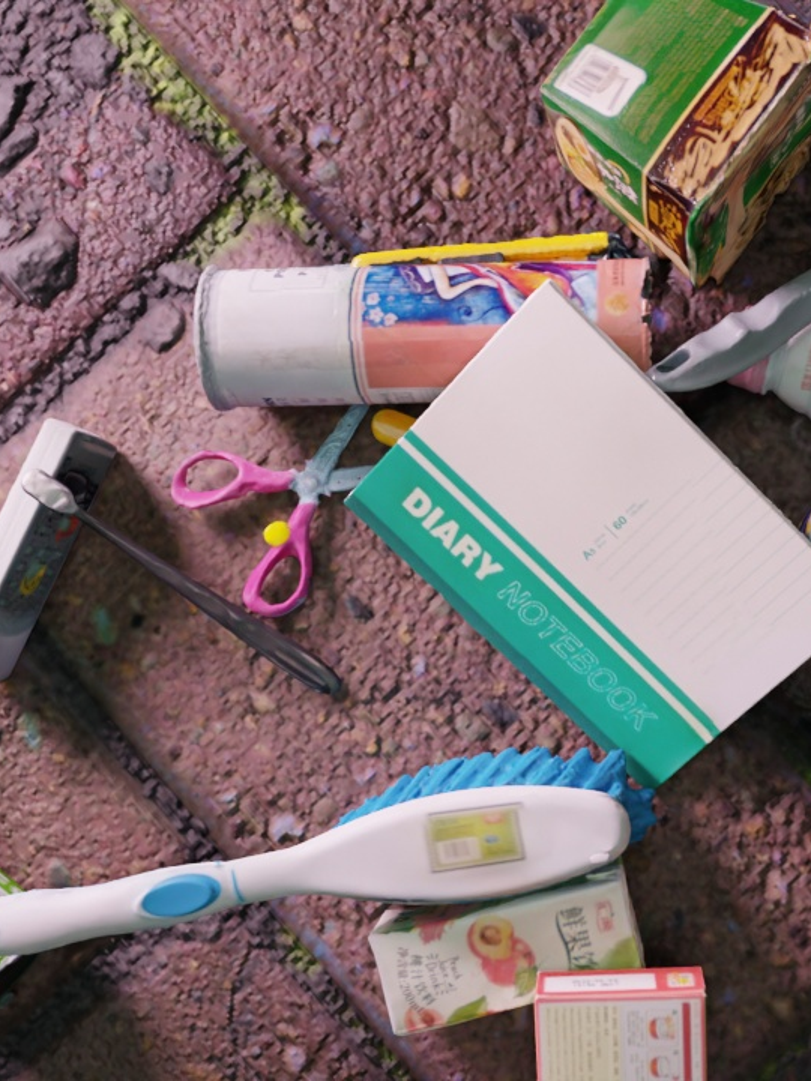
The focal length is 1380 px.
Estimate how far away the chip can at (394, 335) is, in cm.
67.1
